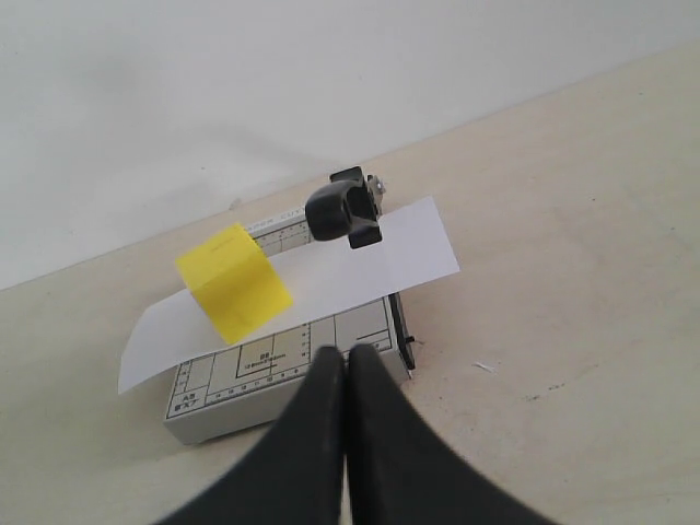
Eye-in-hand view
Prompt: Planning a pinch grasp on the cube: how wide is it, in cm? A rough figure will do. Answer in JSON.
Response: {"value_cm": 6}

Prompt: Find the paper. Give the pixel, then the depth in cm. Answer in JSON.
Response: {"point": [361, 268], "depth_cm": 44}

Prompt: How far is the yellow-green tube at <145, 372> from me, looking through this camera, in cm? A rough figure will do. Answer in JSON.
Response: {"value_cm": null}

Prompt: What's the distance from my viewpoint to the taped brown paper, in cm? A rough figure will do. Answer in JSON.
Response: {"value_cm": null}

